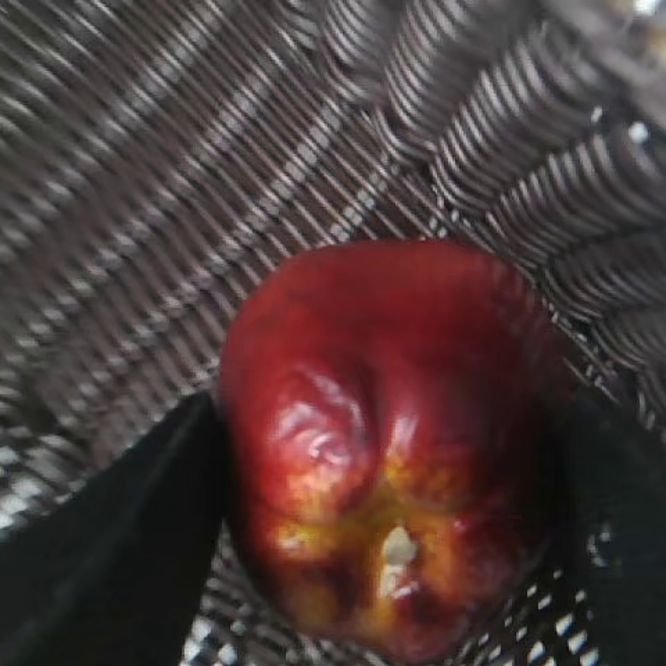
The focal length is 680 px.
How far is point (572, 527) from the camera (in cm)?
10.8
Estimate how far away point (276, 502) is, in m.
0.10
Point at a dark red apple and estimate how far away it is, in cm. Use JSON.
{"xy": [397, 387], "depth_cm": 9.8}
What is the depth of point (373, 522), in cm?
10.0
